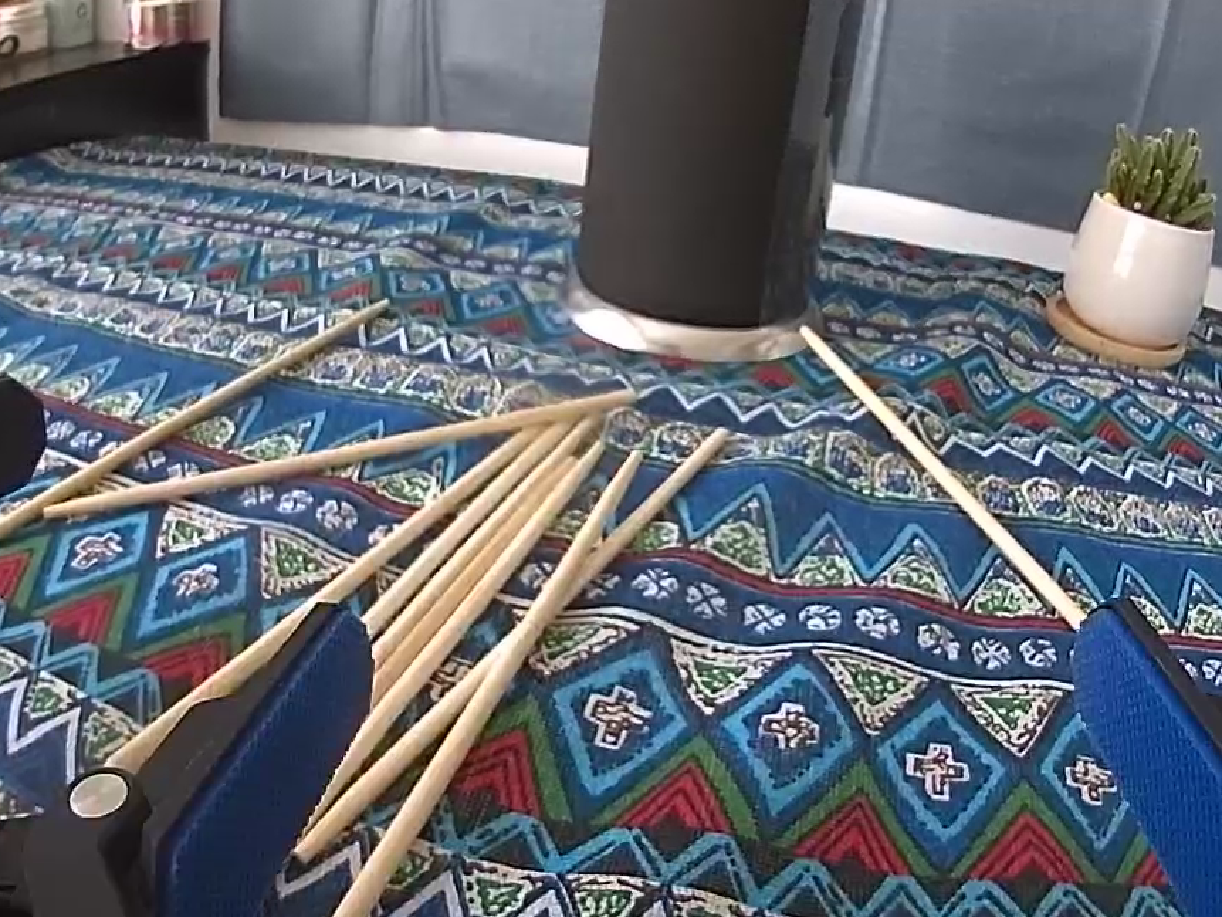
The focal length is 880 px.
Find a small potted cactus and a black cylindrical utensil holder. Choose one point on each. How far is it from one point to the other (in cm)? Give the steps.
Small potted cactus: pixel (1136, 283), depth ≈ 40.4 cm
Black cylindrical utensil holder: pixel (725, 64), depth ≈ 30.7 cm
Difference in the image plane ≈ 22.0 cm
Depth difference = 40.4 − 30.7 = 9.7 cm
Total distance = √(difference in the image plane² + depth difference²) = √(22.0² + 9.7²) = 24.0 cm
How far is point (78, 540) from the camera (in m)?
0.19
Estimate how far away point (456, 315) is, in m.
0.35
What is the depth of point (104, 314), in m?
0.30
